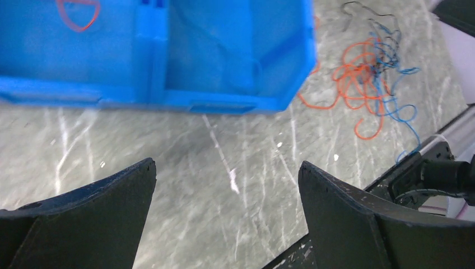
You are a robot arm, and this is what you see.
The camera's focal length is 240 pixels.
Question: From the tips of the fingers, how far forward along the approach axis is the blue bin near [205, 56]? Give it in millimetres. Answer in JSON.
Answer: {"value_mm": 192}

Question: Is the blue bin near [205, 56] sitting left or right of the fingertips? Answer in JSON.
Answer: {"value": "left"}

